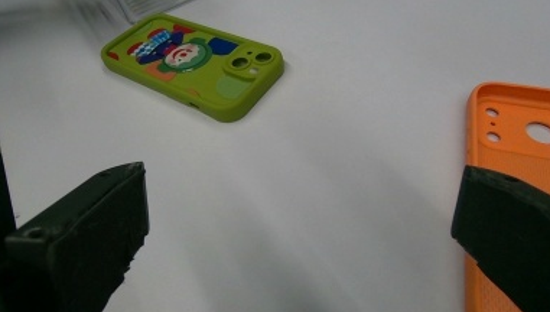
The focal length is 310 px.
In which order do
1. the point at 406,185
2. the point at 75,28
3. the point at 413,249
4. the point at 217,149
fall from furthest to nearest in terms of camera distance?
the point at 75,28 → the point at 217,149 → the point at 406,185 → the point at 413,249

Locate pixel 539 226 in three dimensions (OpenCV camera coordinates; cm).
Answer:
(5.5, 1.5, 6.7)

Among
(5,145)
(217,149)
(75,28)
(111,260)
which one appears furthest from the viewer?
(75,28)

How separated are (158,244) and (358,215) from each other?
0.110 metres

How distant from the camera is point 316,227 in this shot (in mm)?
167

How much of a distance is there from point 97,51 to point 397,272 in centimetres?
30.6

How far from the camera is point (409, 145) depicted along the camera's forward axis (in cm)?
19.2

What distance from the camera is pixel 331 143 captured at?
0.198 metres

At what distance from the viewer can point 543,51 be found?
228 millimetres

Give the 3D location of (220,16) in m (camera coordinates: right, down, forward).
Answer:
(-0.054, -0.137, 0.302)

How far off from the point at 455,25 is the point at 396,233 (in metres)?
0.196

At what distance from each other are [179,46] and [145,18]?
89 mm

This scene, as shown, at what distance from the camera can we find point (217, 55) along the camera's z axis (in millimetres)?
246

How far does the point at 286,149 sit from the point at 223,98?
0.191 feet

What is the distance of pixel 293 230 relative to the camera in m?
0.168

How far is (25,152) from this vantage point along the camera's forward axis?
22.3 centimetres

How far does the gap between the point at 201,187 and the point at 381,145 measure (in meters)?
0.113

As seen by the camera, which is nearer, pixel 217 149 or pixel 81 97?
pixel 217 149

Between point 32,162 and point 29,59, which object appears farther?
point 29,59

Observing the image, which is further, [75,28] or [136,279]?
[75,28]

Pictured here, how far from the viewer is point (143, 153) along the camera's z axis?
0.210 m

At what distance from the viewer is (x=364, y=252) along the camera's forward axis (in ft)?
0.516

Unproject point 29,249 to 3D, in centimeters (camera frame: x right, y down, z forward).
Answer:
(-4.2, 1.6, 5.3)
